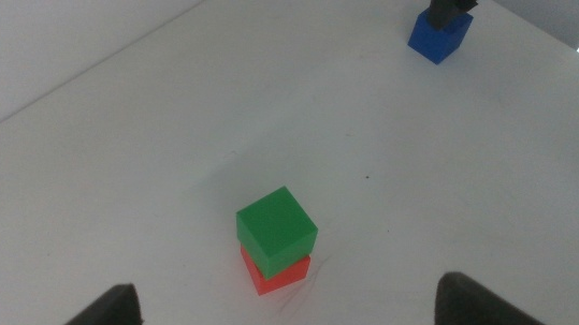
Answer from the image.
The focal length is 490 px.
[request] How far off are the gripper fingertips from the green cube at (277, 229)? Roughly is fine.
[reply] The green cube at (277, 229) is located 11 inches from the end effector's fingertips.
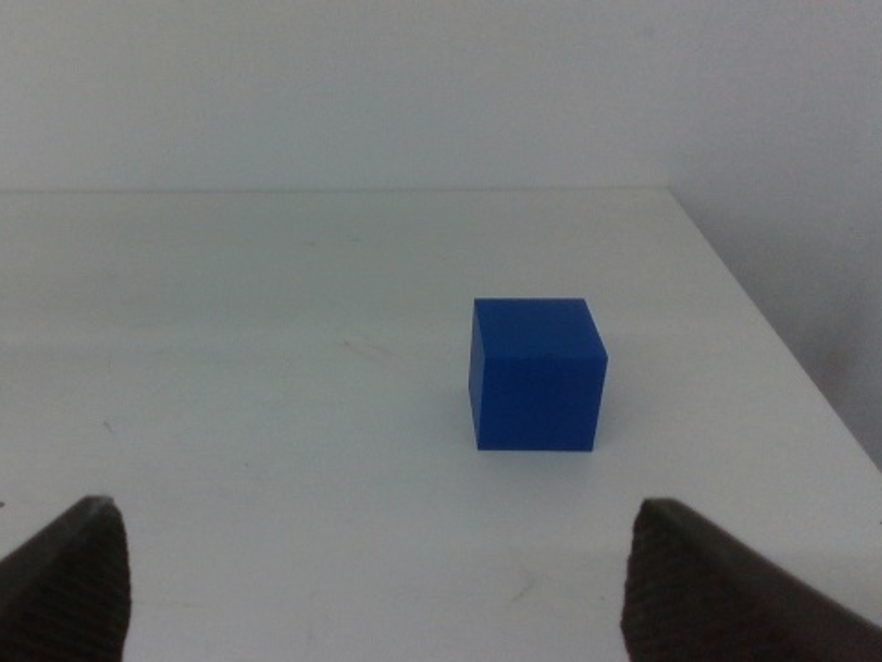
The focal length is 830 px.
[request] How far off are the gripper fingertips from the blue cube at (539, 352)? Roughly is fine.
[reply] The blue cube at (539, 352) is located 10 inches from the end effector's fingertips.
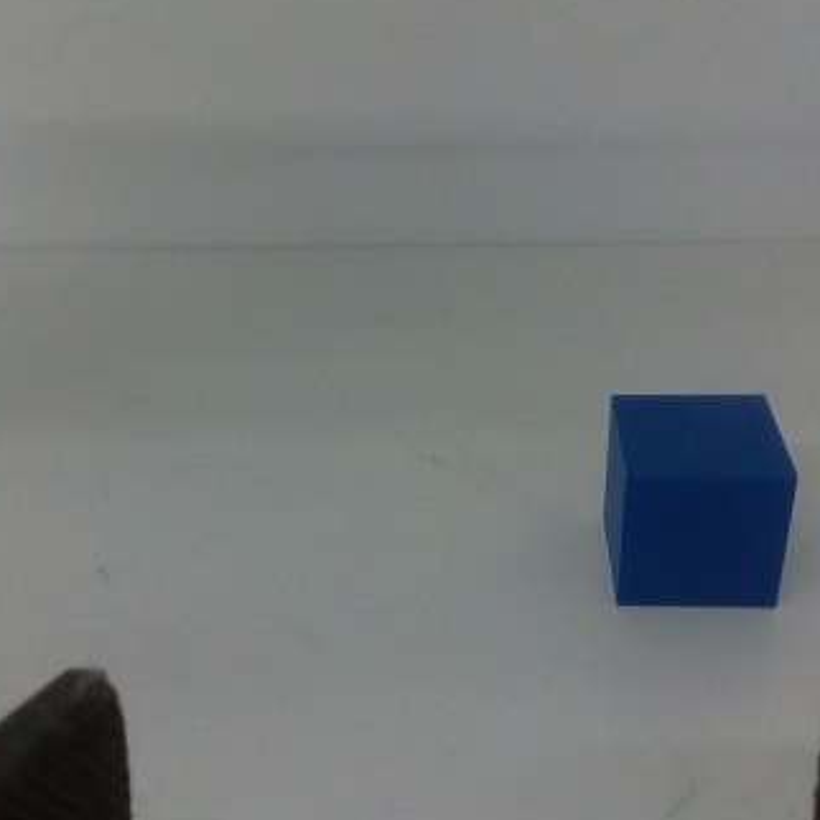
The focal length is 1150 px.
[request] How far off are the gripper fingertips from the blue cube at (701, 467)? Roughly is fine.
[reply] The blue cube at (701, 467) is located 10 inches from the end effector's fingertips.
